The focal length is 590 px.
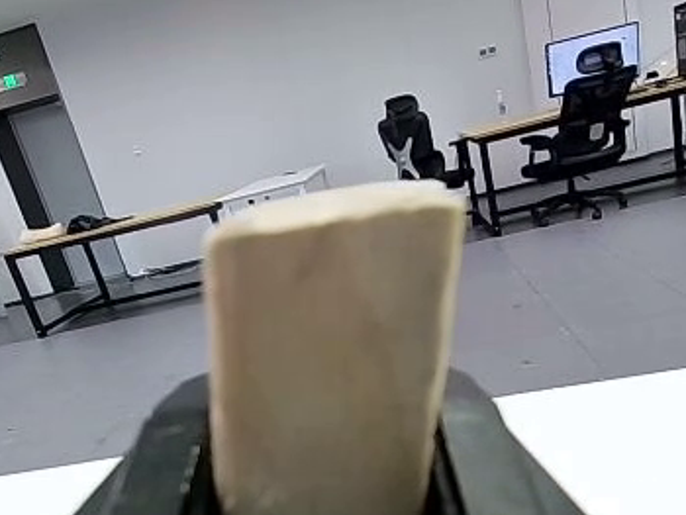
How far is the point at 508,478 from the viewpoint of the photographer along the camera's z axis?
6.0 centimetres

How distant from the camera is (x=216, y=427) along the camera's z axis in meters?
0.062

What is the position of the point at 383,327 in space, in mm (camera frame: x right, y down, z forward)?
(4, 7, 59)

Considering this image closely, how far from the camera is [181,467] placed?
6.2cm

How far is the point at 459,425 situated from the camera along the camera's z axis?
0.067 m

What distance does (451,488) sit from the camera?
0.061m

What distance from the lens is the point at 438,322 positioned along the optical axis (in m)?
0.060

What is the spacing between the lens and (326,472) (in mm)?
62

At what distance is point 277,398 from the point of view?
0.060 m

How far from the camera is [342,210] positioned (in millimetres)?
58
